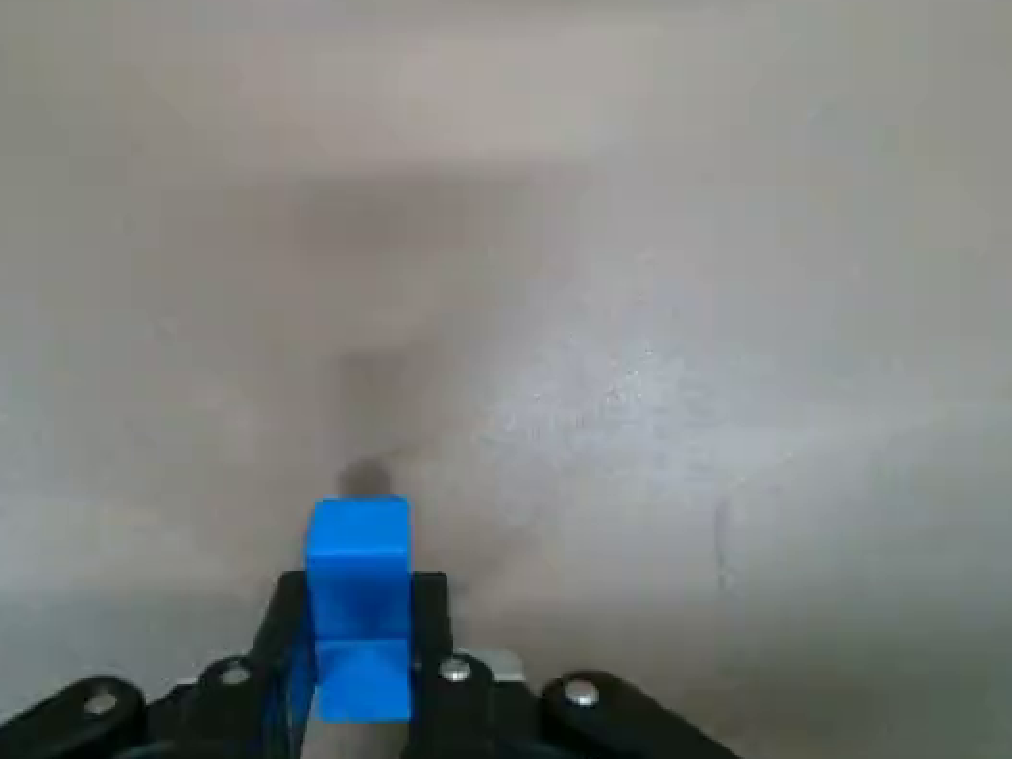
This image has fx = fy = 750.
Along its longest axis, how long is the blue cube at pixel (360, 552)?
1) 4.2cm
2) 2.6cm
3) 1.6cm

1) 4.2cm

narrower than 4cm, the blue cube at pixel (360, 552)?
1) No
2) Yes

2) Yes

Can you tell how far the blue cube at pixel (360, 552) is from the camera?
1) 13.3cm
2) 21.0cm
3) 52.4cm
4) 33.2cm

1) 13.3cm

